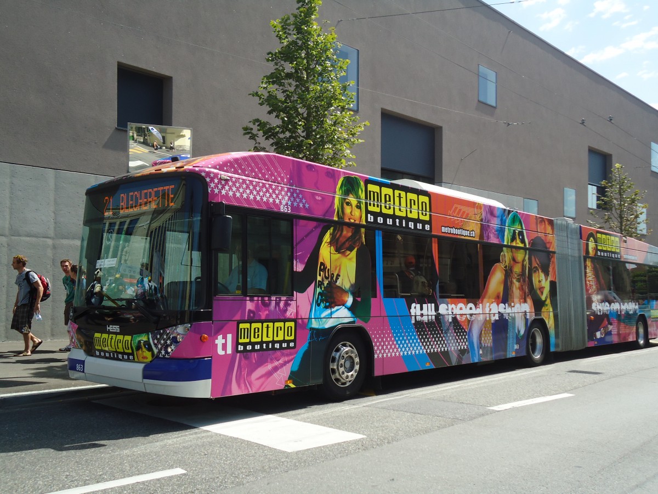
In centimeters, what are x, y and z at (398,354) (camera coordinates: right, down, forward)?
(102, 156, 897)

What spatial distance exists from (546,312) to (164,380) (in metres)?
9.20

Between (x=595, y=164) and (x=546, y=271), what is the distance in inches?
967

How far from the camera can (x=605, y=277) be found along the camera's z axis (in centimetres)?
1552

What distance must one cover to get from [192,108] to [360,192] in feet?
26.5

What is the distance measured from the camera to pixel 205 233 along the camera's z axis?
648 cm

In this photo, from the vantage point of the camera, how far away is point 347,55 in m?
19.6

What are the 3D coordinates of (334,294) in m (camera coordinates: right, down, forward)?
(0.07, 0.62, 8.02)

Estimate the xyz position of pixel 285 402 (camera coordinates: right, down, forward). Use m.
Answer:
(-0.58, 2.05, 8.16)

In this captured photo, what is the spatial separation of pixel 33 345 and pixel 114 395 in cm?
405

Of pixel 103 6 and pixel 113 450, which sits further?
pixel 103 6

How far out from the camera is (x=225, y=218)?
20.8 ft

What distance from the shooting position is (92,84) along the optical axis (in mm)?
13586

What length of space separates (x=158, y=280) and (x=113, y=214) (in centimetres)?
125

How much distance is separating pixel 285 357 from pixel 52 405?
3011 mm

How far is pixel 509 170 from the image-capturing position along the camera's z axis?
27.0 m

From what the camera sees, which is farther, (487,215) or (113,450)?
(487,215)

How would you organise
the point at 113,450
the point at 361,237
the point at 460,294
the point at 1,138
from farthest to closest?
the point at 1,138, the point at 460,294, the point at 361,237, the point at 113,450

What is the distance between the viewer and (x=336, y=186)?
8.29 meters

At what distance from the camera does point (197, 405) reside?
7.72 metres

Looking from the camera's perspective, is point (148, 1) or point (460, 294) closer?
point (460, 294)

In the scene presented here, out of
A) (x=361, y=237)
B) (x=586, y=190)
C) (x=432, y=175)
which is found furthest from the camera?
(x=586, y=190)

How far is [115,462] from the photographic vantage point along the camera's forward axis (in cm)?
510
